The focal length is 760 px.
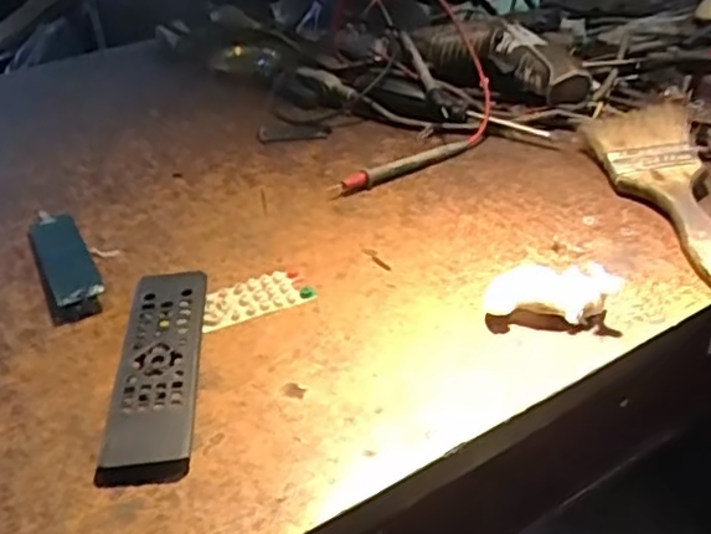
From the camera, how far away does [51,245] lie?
0.486m

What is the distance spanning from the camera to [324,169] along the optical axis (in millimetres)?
576

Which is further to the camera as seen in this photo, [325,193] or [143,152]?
[143,152]

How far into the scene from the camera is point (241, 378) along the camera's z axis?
0.389 metres

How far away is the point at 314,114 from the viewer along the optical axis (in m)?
0.648

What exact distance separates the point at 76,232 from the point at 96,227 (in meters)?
0.019

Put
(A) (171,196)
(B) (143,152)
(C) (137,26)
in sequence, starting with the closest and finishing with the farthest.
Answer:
(A) (171,196)
(B) (143,152)
(C) (137,26)

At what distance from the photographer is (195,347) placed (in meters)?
0.403

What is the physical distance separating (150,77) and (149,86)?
29 mm

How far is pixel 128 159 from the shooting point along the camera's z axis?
1.956 feet

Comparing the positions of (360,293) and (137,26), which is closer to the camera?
(360,293)

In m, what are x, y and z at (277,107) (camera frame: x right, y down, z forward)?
(-0.070, -0.142, 0.679)

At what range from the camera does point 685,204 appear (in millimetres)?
492

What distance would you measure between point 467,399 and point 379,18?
18.74 inches

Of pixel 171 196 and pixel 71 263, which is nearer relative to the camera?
pixel 71 263

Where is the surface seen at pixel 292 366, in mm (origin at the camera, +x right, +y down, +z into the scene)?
(-33, 52, 395)

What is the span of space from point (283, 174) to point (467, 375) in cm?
24.3

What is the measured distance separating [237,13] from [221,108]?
0.188 metres

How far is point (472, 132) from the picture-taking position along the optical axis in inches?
23.81

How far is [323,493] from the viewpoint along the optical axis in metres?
0.330

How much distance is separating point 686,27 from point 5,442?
642mm

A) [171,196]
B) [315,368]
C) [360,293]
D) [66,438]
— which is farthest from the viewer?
[171,196]

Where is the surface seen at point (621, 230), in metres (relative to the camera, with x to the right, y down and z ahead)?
(0.172, -0.024, 0.493)
